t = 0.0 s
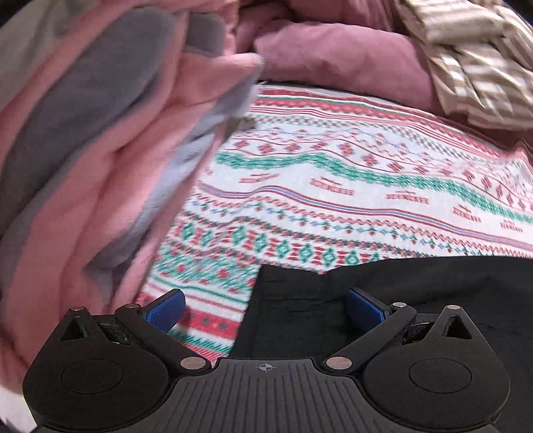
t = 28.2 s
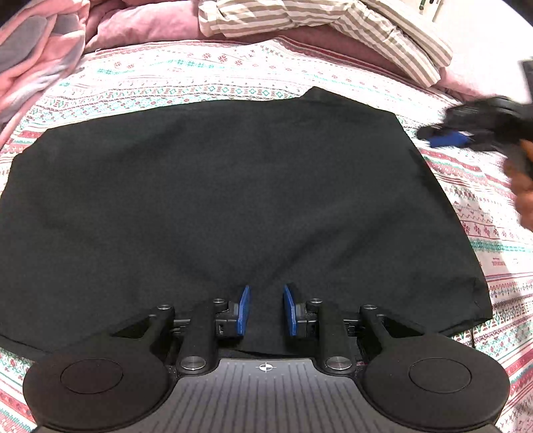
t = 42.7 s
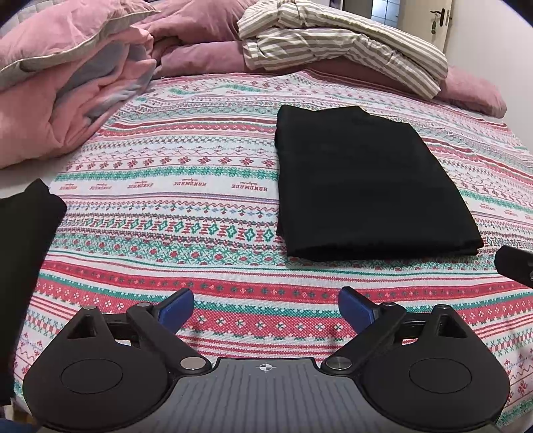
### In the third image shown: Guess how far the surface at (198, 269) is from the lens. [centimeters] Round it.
Approx. 20 centimetres.

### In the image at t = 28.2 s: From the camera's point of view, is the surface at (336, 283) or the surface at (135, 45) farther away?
The surface at (135, 45).

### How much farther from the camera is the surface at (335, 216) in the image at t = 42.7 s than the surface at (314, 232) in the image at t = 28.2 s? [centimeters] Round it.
4 centimetres.

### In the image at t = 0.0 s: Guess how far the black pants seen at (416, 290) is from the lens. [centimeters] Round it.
Approx. 14 centimetres.

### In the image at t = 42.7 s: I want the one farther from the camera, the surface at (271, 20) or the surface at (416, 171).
The surface at (271, 20).

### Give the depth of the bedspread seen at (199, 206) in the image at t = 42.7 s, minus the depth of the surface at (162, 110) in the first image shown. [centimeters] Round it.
5 centimetres.

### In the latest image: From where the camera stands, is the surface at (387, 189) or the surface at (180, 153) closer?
The surface at (387, 189).

